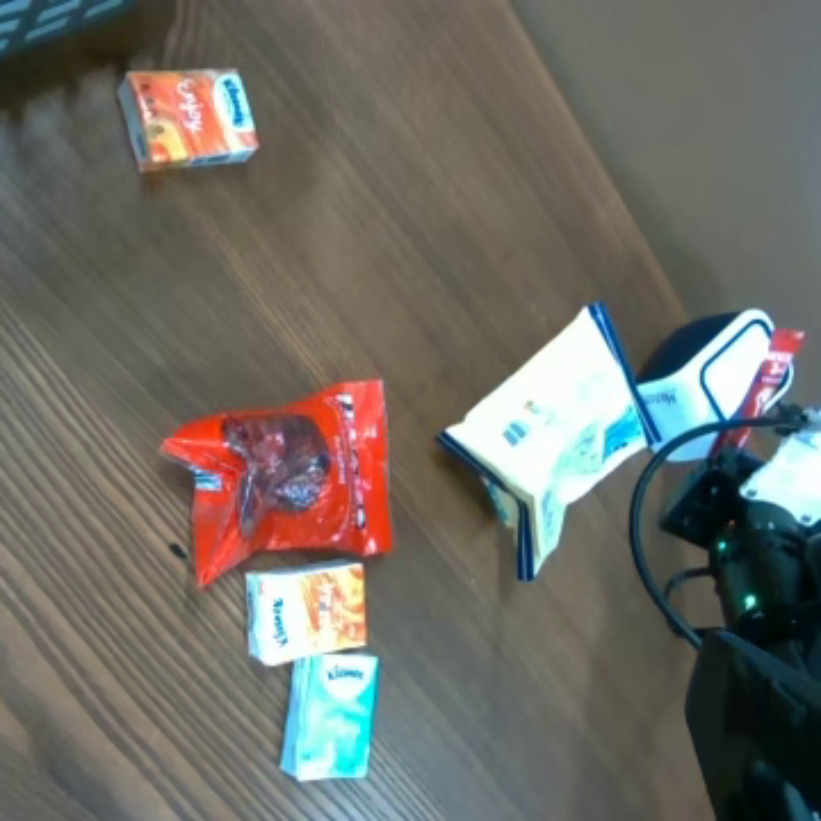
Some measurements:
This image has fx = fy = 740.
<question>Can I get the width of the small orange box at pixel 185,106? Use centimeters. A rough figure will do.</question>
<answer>7 cm.</answer>
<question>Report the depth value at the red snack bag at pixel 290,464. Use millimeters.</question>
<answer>426 mm.</answer>
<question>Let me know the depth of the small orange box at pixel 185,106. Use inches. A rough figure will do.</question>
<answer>17 in.</answer>
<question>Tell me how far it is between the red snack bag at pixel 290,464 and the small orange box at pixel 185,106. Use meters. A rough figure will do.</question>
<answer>0.22 m.</answer>
